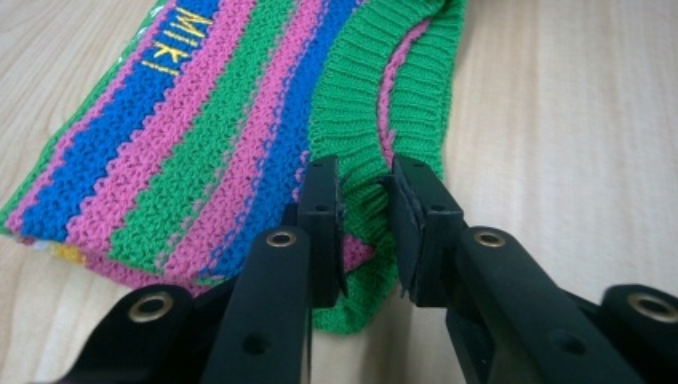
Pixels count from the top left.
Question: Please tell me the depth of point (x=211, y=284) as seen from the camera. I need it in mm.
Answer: About 93 millimetres from the camera.

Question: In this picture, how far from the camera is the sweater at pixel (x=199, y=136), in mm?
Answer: 108 millimetres.

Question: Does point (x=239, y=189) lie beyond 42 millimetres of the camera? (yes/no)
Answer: Yes.

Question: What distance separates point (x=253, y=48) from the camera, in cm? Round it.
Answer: Roughly 13 centimetres.

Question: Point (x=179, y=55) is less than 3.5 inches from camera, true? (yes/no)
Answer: No.

